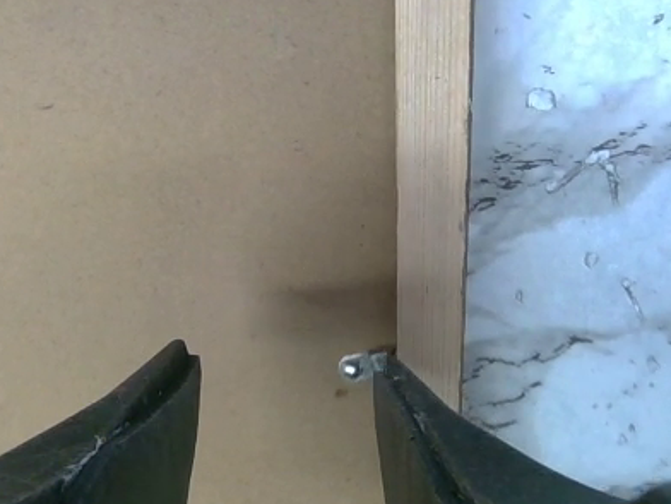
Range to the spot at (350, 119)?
15.8 cm from the camera.
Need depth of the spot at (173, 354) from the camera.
Looks like 14.2 cm.
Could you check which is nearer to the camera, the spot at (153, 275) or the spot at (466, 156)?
The spot at (466, 156) is closer.
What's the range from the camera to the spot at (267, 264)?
Maybe 17.0 cm.
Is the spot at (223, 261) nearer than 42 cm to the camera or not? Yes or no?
yes
